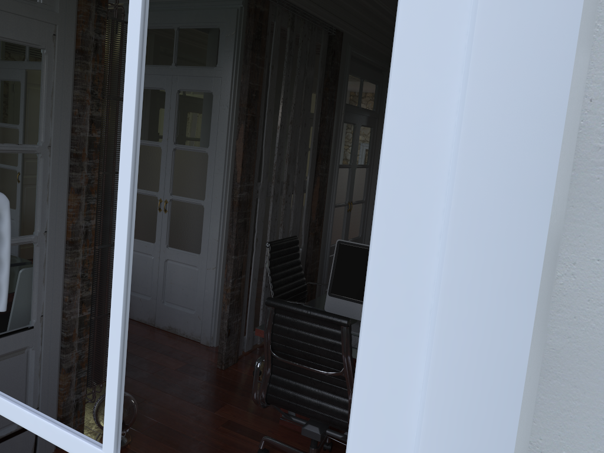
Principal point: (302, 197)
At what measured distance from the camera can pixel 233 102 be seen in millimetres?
4079

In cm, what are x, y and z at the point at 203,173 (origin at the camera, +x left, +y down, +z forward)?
(81, -20, 426)

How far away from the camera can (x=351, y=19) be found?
479 cm

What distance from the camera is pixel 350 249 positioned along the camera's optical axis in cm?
296

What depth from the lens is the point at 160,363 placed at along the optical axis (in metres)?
3.91

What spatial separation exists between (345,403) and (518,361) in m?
2.25

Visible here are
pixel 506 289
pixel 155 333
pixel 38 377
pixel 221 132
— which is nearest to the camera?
pixel 506 289

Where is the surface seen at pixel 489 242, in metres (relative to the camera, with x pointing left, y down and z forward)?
(-0.12, 0.03, 0.33)

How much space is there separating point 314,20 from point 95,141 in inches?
91.7

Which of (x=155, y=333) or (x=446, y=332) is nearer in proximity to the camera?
(x=446, y=332)

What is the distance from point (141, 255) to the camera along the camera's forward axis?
463 cm

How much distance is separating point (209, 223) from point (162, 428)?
1.64m

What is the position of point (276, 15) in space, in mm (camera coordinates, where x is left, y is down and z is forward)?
(189, -1367, 3929)

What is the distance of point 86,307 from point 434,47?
2837mm

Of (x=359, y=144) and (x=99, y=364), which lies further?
(x=359, y=144)

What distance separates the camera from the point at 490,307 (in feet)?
1.07

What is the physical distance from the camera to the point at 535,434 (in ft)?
1.46

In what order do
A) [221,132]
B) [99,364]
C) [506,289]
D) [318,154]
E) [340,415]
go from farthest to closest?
1. [318,154]
2. [221,132]
3. [99,364]
4. [340,415]
5. [506,289]

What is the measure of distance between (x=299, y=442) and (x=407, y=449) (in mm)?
2982

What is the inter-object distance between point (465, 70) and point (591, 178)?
163 mm

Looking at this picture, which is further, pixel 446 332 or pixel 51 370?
pixel 51 370

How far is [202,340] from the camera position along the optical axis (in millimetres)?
4323

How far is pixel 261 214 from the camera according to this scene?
4133mm
